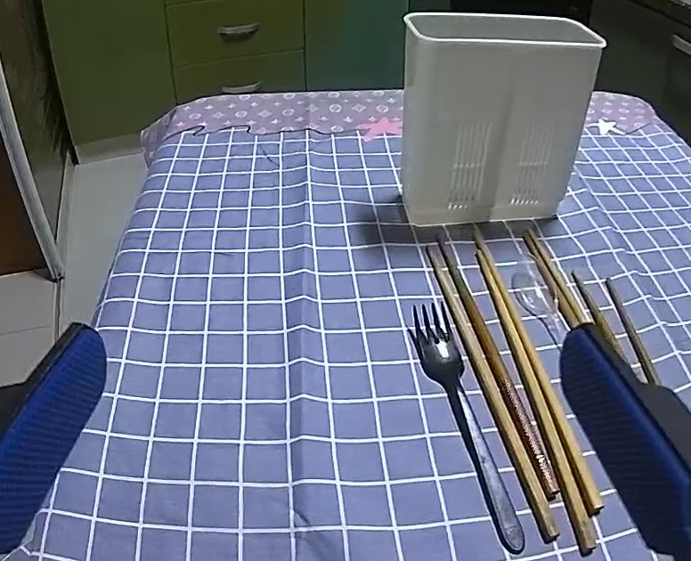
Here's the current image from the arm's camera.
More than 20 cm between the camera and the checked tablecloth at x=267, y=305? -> Yes
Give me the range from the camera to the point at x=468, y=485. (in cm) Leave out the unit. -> 27.7
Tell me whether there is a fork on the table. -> Yes, a fork is lying on the table.
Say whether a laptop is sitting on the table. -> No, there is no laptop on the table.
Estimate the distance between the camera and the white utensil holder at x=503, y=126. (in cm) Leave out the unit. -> 37.2
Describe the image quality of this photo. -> The image is somewhat soft and grainy, but the main objects are easy to make out.
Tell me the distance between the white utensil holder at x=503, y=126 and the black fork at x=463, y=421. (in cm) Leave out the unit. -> 20.8
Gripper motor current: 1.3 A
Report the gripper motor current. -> 1.3 A
